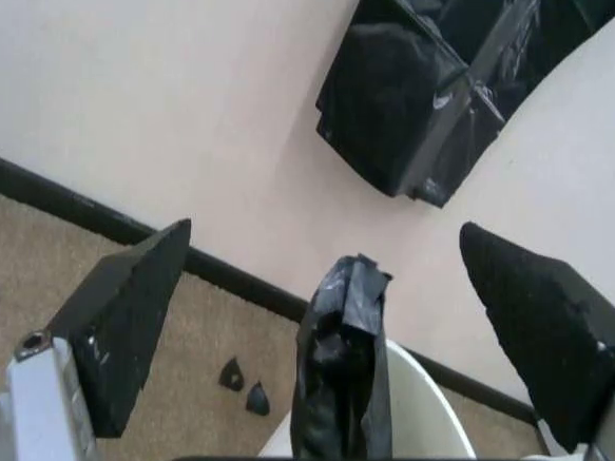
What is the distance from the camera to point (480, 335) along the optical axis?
0.817m

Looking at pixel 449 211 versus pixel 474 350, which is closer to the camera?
pixel 449 211

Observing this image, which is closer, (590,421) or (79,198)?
(590,421)

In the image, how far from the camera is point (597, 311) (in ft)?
0.272

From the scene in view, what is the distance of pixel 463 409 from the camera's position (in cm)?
92.2

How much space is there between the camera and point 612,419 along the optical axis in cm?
7.6

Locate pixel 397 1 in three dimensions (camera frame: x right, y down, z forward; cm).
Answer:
(9.9, -18.9, 37.8)

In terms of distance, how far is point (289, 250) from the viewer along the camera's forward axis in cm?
64.8

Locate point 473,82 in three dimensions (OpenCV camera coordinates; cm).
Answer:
(20.1, -13.4, 41.6)

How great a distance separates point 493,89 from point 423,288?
1.169ft

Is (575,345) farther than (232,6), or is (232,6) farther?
(232,6)

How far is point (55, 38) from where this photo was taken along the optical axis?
433mm

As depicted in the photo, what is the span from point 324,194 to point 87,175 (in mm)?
393

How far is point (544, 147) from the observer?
55.1 cm

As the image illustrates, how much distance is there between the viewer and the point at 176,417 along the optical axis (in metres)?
0.518

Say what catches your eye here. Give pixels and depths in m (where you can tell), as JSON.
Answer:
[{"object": "bin", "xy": [424, 410], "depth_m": 0.402}, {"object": "bag", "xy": [345, 368]}]

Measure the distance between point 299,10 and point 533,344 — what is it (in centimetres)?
41.6

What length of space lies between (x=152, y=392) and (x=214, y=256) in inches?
8.28
